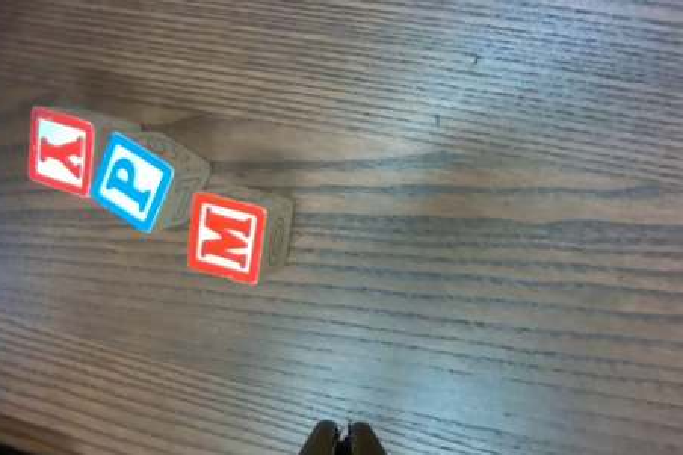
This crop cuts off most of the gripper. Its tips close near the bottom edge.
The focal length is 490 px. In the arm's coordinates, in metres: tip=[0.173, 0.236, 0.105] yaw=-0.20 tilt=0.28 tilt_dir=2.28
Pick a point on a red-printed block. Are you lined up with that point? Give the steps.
Red-printed block: pixel (242, 216)
Spot straight below the gripper: (403, 285)
Gap right in the image ≈ -0.057 m
Gap up in the image ≈ 0.030 m
Image right, in the arm's axes = (cos(yaw), sin(yaw)) = (cos(-0.20), sin(-0.20)) = (0.980, -0.199)
Image up, in the arm's axes = (-sin(yaw), cos(yaw)) = (0.199, 0.980)
Move = gap right × image right + gap up × image up = -0.057 × (0.980, -0.199) + 0.030 × (0.199, 0.980) = (-0.050, 0.041) m
Goal = tip + move = (0.173, 0.236) + (-0.050, 0.041) = (0.123, 0.277) m
Distance to move = √((-0.050)² + 0.041²) = 0.065 m
Lined up (within 0.02 m)? 0.065 ≥ 0.02, so no
